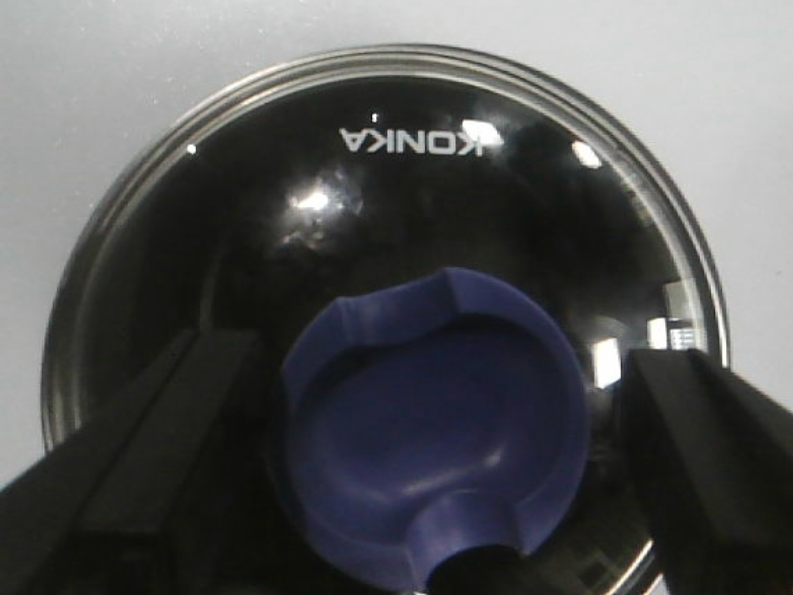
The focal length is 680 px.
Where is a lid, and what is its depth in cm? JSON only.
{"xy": [356, 171], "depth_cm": 16.5}
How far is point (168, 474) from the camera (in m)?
0.079
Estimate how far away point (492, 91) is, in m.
0.173
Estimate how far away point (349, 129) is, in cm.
16.7
